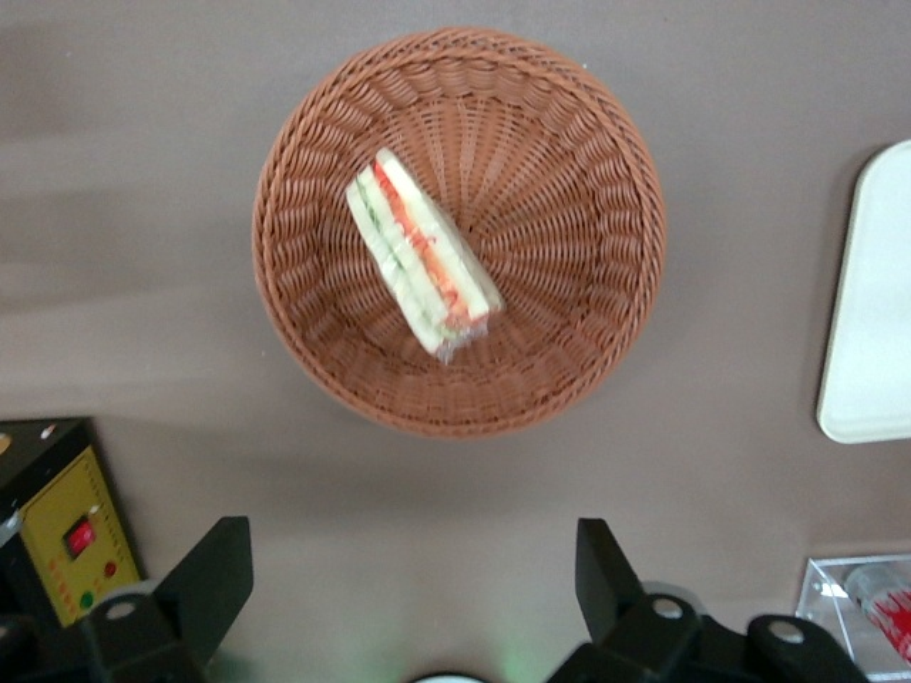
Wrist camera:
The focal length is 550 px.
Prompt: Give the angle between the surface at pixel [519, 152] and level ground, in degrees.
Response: 5 deg

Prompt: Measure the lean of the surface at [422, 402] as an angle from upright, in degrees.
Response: 34 deg

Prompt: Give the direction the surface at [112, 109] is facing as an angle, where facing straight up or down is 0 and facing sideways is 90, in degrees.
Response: 0 deg

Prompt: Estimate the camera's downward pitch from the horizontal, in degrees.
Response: 68 deg

